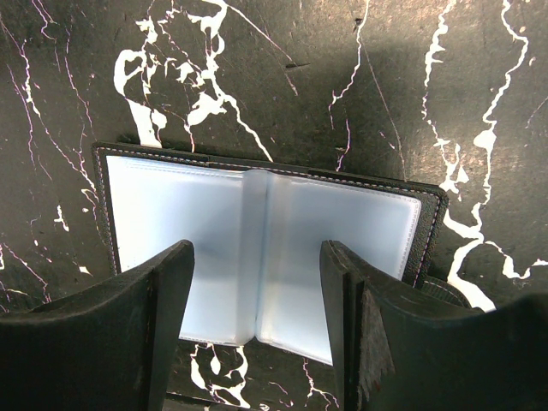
What's the range from the camera to the spot at (303,47)?
A: 0.127 m
B: 0.240 m
C: 0.067 m
-> A
At what distance from the camera does the spot at (510,223) appear?
A: 0.033 m
B: 0.067 m
C: 0.017 m
D: 0.134 m
-> D
Range to the spot at (294,345)?
A: 0.089 m
B: 0.176 m
-> B
What depth does the camera see the spot at (409,241) at?
A: 0.016 m
B: 0.139 m
C: 0.033 m
D: 0.068 m
-> B
Please tell me the depth of the spot at (177,310) as seen from the camera.
A: 0.232 m
B: 0.856 m
C: 0.121 m
D: 0.446 m
-> C
Determine the distance from the spot at (177,310) to the spot at (409,241).
A: 0.398 m
B: 0.047 m
C: 0.095 m
D: 0.195 m
-> C
I want to know how far the spot at (193,191) is from the camera.
A: 0.230 m
B: 0.149 m
C: 0.063 m
D: 0.097 m
-> B
Tell me the distance from the viewpoint to the spot at (347,138).
A: 0.091 m
B: 0.136 m
-> B
